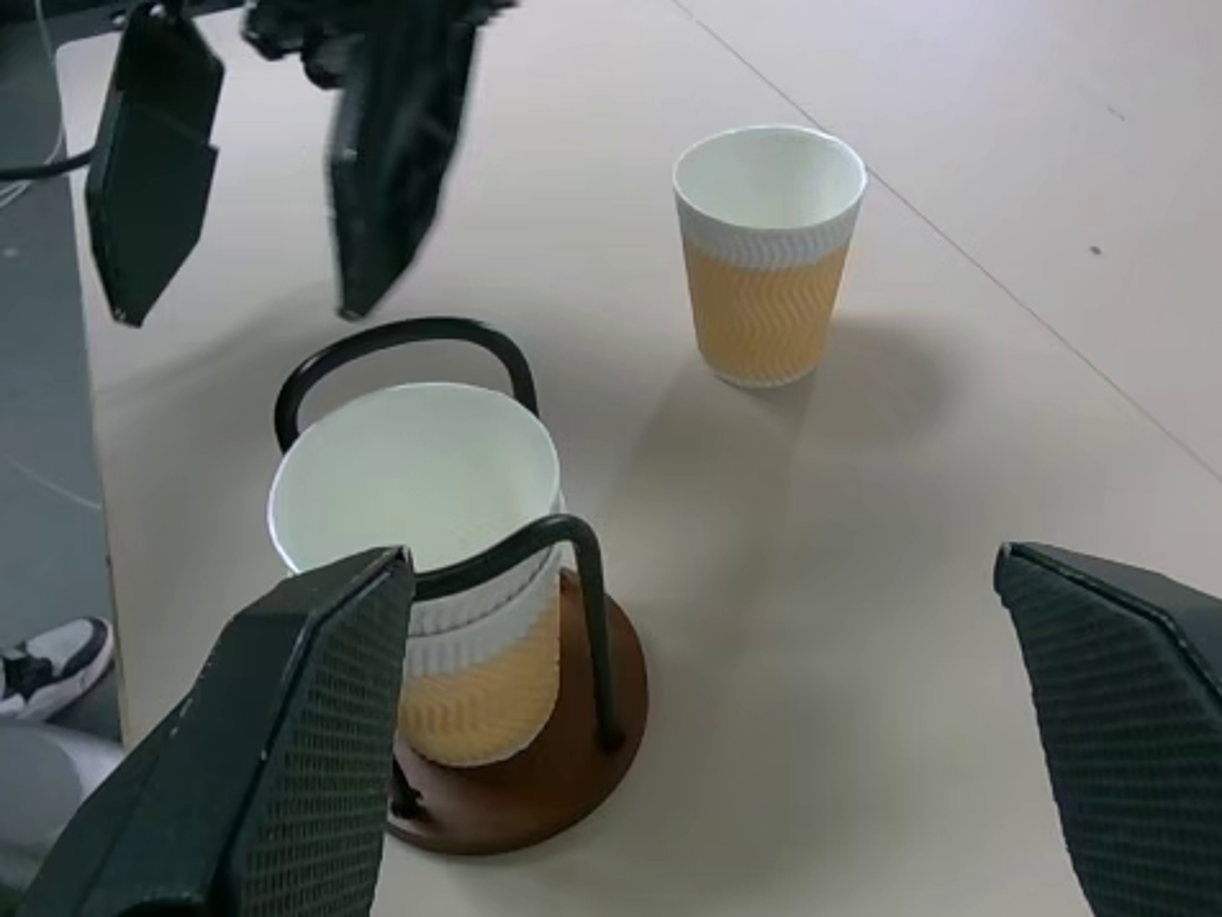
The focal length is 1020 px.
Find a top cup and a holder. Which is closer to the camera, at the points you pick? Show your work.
Top cup: pixel (768, 196), depth ≈ 42.4 cm
Holder: pixel (512, 805), depth ≈ 30.3 cm
Compare the depths: 30.3 < 42.4
Closer: holder
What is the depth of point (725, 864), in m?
0.293
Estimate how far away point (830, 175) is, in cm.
40.1
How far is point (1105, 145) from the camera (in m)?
0.535
